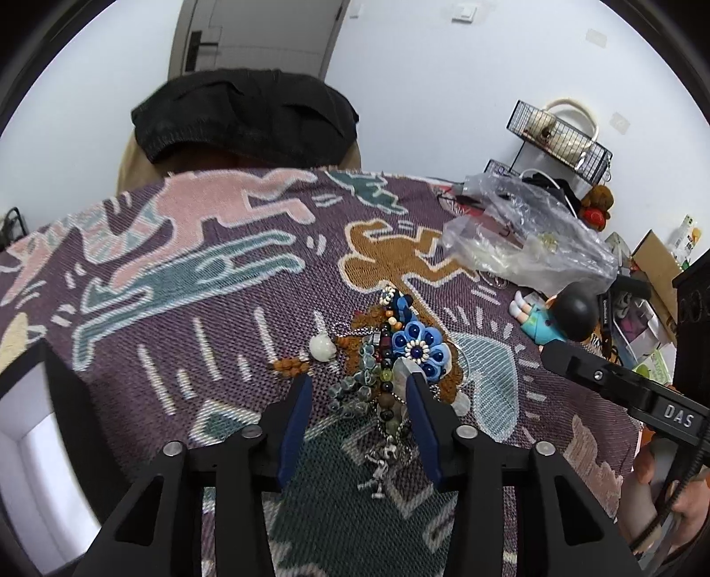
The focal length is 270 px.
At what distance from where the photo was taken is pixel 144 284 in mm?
180

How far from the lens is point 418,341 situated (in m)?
0.164

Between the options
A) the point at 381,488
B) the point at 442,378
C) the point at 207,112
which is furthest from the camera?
the point at 207,112

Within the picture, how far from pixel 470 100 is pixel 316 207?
77.8cm

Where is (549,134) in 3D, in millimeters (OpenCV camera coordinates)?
(469, -426, 438)

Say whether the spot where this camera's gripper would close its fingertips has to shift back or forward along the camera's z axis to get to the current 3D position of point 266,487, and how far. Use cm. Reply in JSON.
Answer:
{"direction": "back", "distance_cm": 6.7}

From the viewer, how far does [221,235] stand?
244 mm

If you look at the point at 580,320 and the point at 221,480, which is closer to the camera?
the point at 221,480

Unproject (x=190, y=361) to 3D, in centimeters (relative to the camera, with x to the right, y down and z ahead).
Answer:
(-11.1, 3.5, 15.6)

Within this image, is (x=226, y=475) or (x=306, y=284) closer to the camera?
(x=226, y=475)

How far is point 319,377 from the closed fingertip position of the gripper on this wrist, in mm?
54

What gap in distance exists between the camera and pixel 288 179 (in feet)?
1.055

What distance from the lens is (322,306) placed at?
21.8 cm

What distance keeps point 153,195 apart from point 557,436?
49.2 cm

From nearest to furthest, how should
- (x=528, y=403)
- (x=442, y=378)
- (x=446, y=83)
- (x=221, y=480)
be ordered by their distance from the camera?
1. (x=221, y=480)
2. (x=442, y=378)
3. (x=528, y=403)
4. (x=446, y=83)

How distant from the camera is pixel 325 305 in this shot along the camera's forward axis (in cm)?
22.0

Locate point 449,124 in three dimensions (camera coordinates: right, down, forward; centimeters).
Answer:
(32.1, -64.6, 75.7)

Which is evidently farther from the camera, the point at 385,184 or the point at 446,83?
the point at 446,83

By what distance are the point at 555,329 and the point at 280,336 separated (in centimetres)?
27.4

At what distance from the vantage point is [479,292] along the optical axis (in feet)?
0.956

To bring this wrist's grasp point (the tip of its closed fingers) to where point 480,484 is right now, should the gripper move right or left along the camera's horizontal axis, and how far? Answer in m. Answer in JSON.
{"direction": "right", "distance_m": 0.031}

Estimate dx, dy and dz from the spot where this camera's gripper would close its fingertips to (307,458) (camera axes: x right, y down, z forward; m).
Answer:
(-0.029, 0.052, 0.008)

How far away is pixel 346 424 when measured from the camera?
0.525 ft

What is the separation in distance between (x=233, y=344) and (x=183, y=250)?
12.1 cm

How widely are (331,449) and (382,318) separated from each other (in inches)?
3.67

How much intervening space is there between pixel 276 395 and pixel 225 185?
0.847 ft

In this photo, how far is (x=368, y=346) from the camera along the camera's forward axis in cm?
17.0
